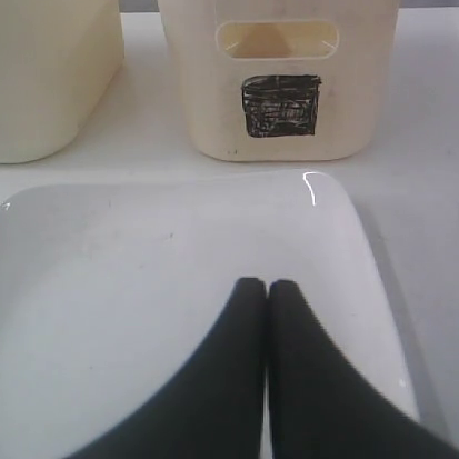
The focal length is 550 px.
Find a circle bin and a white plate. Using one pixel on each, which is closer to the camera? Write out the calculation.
Circle bin: pixel (280, 42), depth ≈ 61.5 cm
White plate: pixel (90, 289), depth ≈ 34.5 cm
Comparison: 34.5 < 61.5
Answer: white plate
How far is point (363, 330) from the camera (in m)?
0.307
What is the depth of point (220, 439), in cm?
6.3
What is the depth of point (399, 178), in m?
0.426
